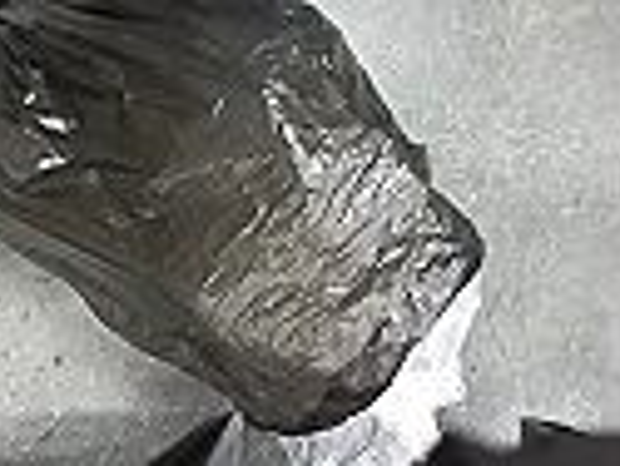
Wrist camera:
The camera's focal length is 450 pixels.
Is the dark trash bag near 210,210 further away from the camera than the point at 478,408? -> No
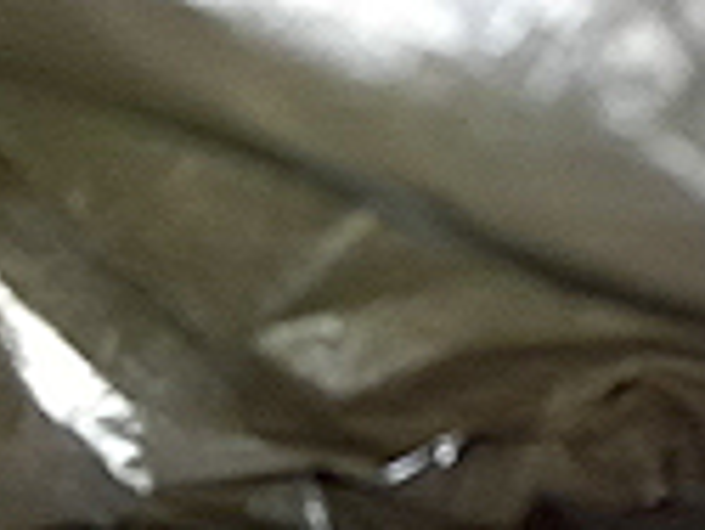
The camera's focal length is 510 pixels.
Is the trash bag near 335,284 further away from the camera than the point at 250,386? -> Yes
